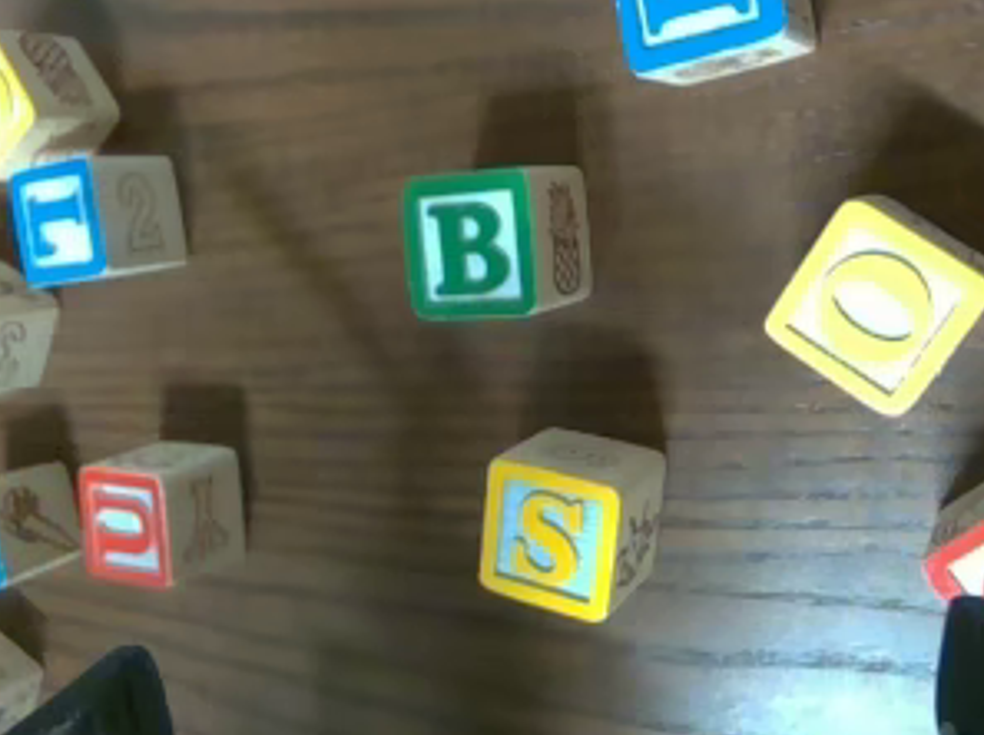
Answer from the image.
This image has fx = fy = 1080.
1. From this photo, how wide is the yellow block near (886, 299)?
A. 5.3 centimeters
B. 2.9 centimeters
B.
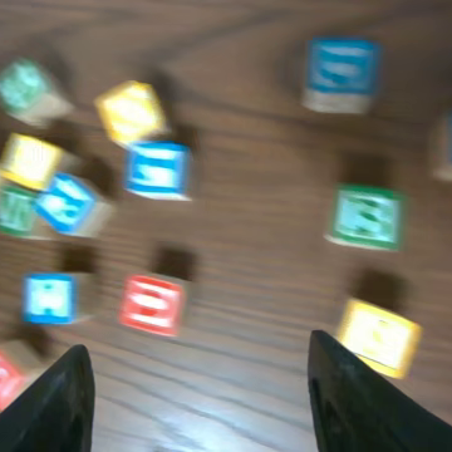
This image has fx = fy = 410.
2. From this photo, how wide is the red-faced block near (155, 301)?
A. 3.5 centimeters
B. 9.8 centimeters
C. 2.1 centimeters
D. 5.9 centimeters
A.
